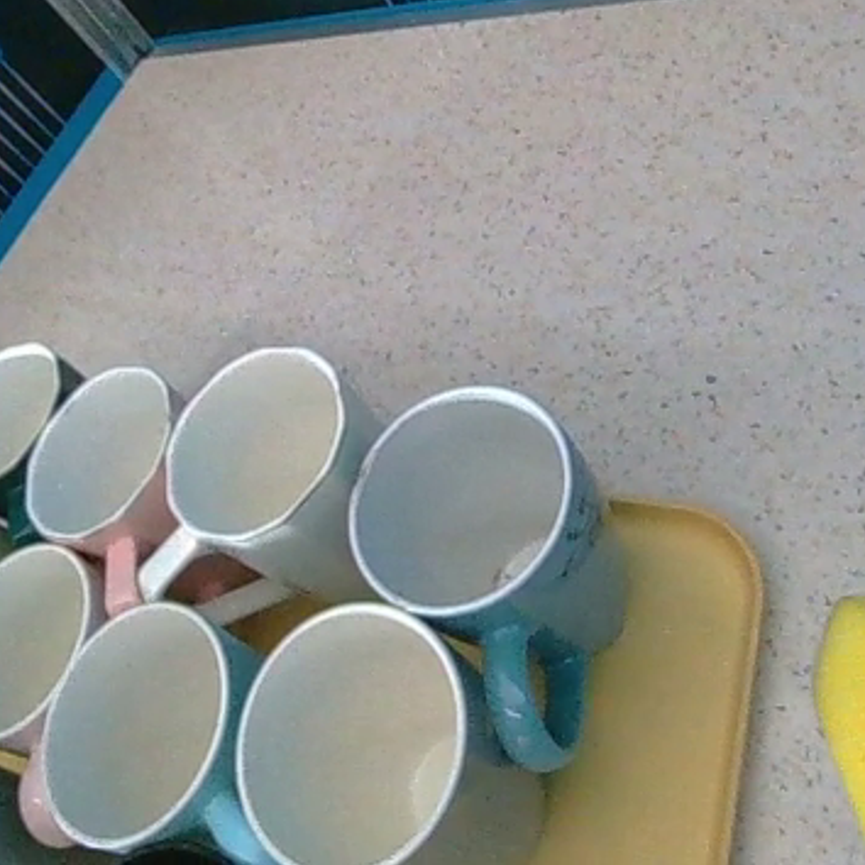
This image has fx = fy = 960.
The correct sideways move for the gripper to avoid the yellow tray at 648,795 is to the left.
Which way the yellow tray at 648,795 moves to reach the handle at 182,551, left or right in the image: left.
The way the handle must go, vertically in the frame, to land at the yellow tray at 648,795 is down.
